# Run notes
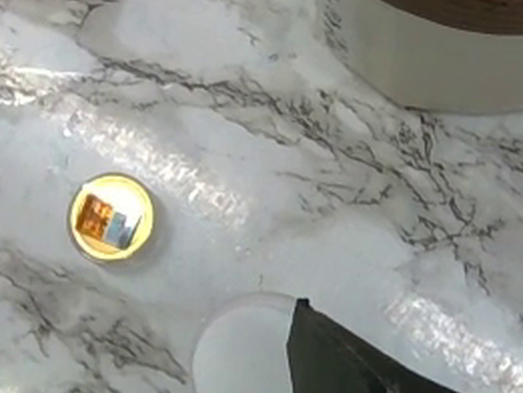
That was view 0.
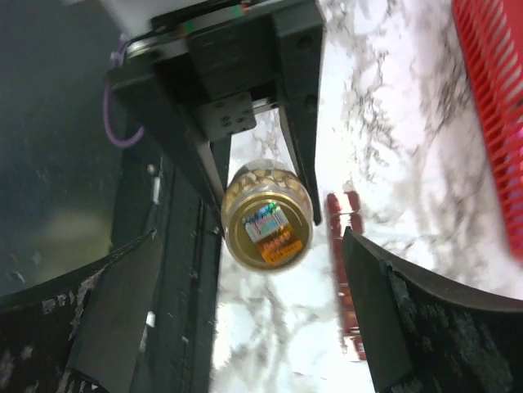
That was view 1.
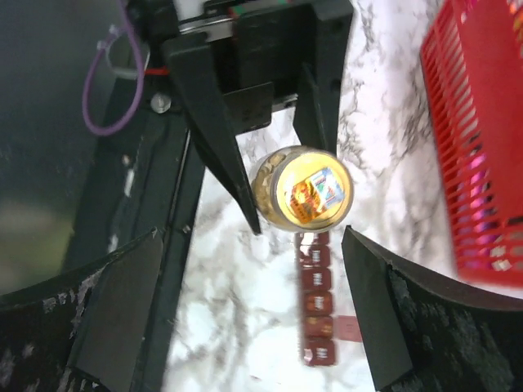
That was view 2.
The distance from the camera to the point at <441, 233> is 18 inches.
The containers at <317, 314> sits 15 inches from the camera.
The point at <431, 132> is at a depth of 19 inches.
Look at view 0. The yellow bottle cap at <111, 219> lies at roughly 13 inches from the camera.
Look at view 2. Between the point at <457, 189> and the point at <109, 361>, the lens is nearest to the point at <109, 361>.
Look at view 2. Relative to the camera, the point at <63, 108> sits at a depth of 19 inches.
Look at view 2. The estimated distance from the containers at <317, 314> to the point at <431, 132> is 13 inches.
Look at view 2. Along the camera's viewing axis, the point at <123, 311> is 4 inches out.
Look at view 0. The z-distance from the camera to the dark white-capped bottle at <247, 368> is 9 inches.
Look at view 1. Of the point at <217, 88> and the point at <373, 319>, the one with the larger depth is the point at <217, 88>.
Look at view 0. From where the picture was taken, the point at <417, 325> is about 13 inches away.
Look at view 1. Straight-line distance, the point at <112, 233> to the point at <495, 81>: 21 inches.
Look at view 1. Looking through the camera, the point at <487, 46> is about 15 inches away.
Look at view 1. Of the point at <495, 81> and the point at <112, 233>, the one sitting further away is the point at <112, 233>.
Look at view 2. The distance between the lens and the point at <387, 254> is 4 inches.
